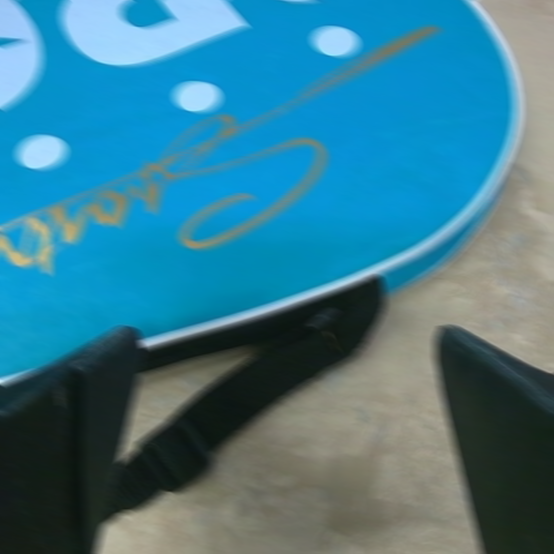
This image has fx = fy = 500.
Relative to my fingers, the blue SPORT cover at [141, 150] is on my left.
